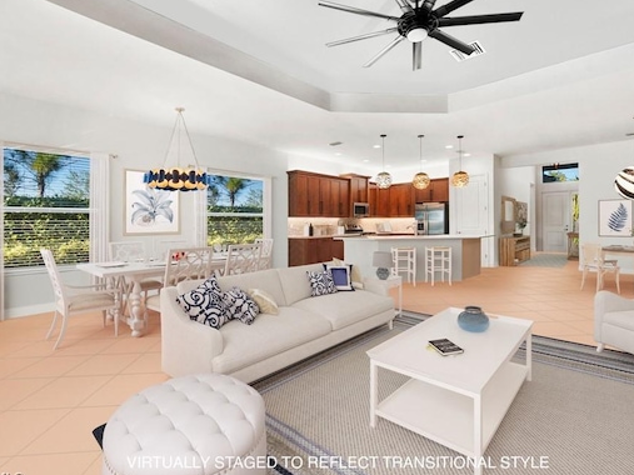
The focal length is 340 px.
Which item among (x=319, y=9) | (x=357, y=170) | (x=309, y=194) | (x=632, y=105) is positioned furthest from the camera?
(x=357, y=170)

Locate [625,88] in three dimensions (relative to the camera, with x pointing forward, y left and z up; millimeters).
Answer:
(4005, -3928, 1899)

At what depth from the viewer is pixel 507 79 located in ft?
14.4

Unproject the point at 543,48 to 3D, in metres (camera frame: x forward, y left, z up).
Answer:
(3.56, -2.53, 2.11)

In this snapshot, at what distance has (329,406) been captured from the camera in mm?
2300

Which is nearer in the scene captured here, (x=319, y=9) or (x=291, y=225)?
(x=319, y=9)

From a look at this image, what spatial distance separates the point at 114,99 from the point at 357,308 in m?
4.28

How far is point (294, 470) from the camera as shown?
176 centimetres

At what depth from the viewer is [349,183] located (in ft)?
31.0

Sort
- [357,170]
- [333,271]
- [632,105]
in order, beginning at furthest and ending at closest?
[357,170] → [632,105] → [333,271]

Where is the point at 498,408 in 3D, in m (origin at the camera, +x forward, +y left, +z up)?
(1.95, -1.06, -1.00)

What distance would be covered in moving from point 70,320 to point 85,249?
1.24 m

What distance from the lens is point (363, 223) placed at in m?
10.5

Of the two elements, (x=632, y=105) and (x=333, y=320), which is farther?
(x=632, y=105)

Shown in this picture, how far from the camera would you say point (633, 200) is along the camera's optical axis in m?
6.93

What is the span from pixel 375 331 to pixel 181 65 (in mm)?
3553

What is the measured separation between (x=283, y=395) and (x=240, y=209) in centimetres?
540

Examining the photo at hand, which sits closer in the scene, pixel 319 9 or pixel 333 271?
pixel 319 9

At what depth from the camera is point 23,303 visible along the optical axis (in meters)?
4.87

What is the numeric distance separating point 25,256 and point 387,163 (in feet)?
25.9

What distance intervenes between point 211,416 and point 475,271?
23.2 feet

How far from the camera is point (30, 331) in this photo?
4.13 m

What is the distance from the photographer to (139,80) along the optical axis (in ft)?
13.4
